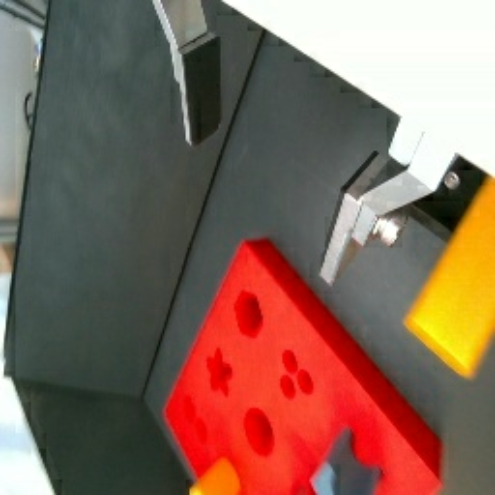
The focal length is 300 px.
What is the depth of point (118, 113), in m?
0.349
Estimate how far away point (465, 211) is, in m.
0.246
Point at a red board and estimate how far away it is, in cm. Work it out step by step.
Location: (271, 379)
Edge pixels: (231, 460), (360, 349)
Apparent size = sqrt((360 - 231)**2 + (460 - 349)**2) = 170 px
Actual size ~ 17.5 cm
Distance = focal length * actual size / apparent size = 300 * 17.5 / 170 = 30.9 cm
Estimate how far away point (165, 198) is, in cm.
39.7
